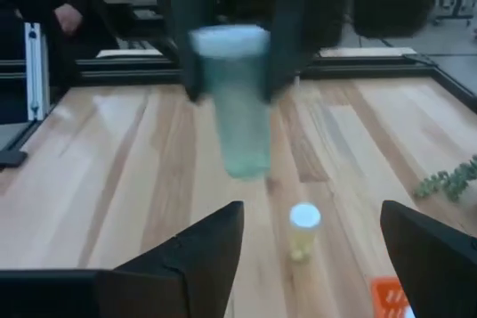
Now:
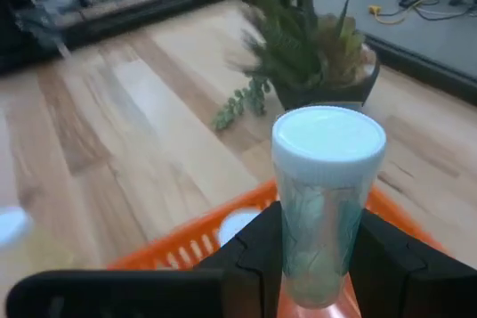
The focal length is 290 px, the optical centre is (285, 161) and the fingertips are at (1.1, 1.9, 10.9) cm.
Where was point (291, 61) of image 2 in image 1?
out of view
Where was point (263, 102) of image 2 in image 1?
[461, 192]
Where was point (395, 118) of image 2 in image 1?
out of view
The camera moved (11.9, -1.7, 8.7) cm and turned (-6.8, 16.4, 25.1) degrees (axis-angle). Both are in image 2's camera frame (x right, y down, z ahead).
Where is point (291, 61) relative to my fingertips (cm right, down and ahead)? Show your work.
Match in image 1: out of view, so can't triangulate
Estimated depth ≈ 22.4 cm
Right of the camera = (x - centre x) * depth / focal length = (291 - 285) * 22.4 / 290 = 0.5 cm
Down from the camera = (y - centre y) * depth / focal length = (61 - 161) * 22.4 / 290 = -7.7 cm
Offset = (right, down, depth) - fingertips = (0.5, -7.7, 22.4) - (1.1, 1.9, 10.9) = (-0.6, -9.6, 11.5) cm
Between the fingers? no
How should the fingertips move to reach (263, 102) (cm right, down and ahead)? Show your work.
Match in image 1: (461, 192)
Lens distortion: small
With the camera's turn undone = (461, 192) rotated by (6.8, -16.4, -25.1) degrees = (355, 104)
Parallax in x = 355 - 263 = 92 px
Pixels from centre = 355 - 285 = 70 px
Depth = (focal length * move right - pixels from centre * move ahead) / parallax = (290 * 11.9 - 70 * 8.7) / 92 = (3451 - 609) / 92 = 2842 / 92 = 30.9 cm
Right of the camera = (x - centre x) * depth / focal length = (263 - 285) * 30.9 / 290 = -2.3 cm
Down from the camera = (y - centre y) * depth / focal length = (102 - 161) * 30.9 / 290 = -6.3 cm
Offset = (right, down, depth) - fingertips = (-2.3, -6.3, 30.9) - (1.1, 1.9, 10.9) = (-3.4, -8.2, 20.0) cm
Between the fingers? no
